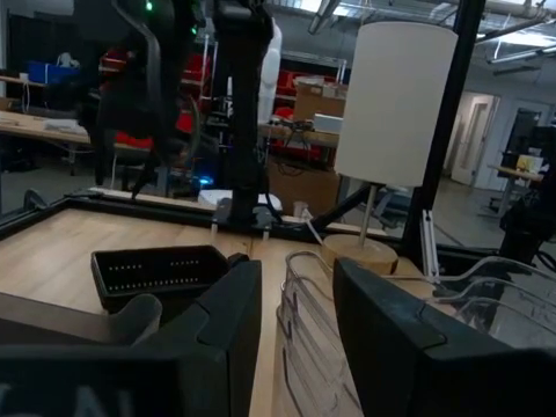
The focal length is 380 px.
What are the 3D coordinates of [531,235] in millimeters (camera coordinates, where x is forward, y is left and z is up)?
(769, -514, -55)

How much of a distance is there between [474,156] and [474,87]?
0.886 meters

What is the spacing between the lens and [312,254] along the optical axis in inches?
26.36

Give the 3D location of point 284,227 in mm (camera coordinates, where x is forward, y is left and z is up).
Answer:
(784, -13, -40)

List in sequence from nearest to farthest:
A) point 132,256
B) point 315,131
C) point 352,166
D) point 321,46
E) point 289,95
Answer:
point 132,256 < point 352,166 < point 315,131 < point 289,95 < point 321,46

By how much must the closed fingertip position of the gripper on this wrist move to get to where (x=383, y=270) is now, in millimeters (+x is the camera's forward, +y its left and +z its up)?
(558, -180, -90)

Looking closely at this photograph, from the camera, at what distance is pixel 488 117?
16.019ft

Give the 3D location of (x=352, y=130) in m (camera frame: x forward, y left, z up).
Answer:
(0.631, -0.124, 0.130)

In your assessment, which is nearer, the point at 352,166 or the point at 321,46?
the point at 352,166

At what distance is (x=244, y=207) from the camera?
2.553ft

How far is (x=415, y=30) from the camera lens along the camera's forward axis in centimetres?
55.5

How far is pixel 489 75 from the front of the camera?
4.785 metres

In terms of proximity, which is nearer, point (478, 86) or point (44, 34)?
point (44, 34)

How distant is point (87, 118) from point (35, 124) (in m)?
2.270

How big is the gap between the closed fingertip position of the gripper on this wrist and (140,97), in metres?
0.287

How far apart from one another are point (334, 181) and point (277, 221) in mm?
1582

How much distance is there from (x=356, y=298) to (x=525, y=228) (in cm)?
84.3

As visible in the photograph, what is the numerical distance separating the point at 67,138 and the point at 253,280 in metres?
2.298

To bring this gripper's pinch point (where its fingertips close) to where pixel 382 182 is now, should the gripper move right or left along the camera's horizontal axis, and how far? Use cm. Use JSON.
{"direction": "right", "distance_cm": 16.3}

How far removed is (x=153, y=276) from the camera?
0.463 metres

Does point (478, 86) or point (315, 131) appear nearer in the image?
point (315, 131)

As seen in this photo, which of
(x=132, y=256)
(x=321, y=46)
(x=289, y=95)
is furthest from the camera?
(x=321, y=46)

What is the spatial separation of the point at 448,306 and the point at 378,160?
0.841 ft

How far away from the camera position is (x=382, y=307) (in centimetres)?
7.4

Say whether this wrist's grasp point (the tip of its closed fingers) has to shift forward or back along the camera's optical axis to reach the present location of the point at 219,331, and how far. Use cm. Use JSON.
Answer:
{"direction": "back", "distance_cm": 4.7}

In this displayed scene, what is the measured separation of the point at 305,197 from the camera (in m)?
2.357

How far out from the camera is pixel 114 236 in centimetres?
64.4
